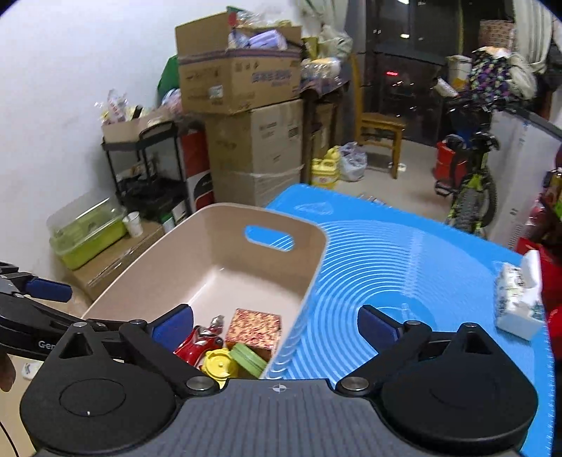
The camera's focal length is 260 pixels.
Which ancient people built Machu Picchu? The Inca
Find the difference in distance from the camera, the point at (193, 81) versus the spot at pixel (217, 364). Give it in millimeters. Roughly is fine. Around 483 mm, I think.
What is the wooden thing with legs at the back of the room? It is a wooden chair.
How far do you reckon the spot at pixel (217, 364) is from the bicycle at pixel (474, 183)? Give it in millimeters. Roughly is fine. Best guess: 1066 mm.
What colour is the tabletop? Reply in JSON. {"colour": "blue"}
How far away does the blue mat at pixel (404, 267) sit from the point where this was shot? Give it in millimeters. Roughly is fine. I'd estimate 452 mm.
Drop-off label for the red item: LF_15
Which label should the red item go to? LF_15
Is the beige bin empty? No, the beige bin has several objects in it.
